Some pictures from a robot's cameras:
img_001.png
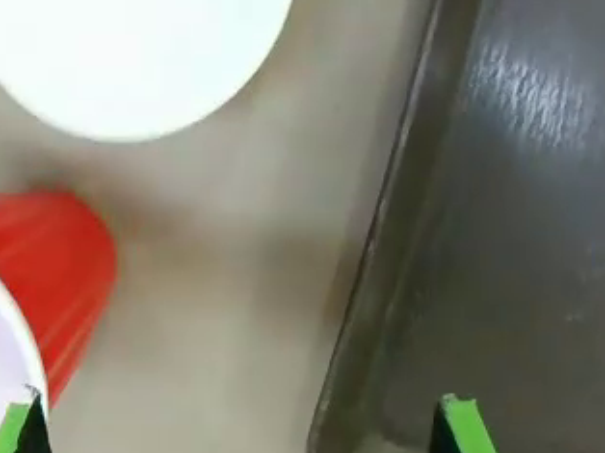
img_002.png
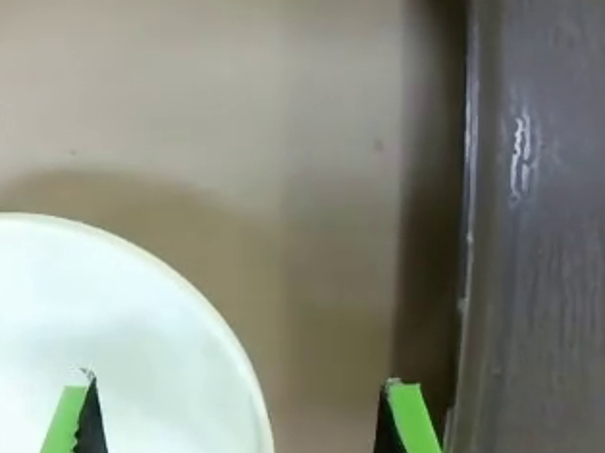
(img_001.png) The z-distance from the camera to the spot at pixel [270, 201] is 27cm.
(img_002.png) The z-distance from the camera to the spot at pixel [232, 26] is 17cm.
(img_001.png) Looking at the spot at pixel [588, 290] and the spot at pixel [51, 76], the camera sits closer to the spot at pixel [51, 76].
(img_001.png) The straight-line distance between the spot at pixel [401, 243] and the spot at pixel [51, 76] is 14cm.
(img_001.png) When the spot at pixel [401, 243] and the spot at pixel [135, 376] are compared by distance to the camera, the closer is the spot at pixel [401, 243].
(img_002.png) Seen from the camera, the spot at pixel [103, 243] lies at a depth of 13cm.
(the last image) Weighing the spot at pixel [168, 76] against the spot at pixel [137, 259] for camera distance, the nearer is the spot at pixel [137, 259].
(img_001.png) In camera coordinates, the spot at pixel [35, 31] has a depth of 22cm.
